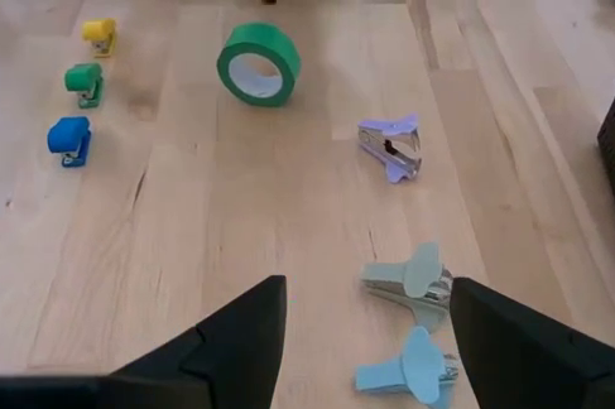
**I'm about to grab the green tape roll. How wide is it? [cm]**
5.6

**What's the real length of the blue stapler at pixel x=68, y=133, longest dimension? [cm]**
3.6

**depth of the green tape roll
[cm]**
29.7

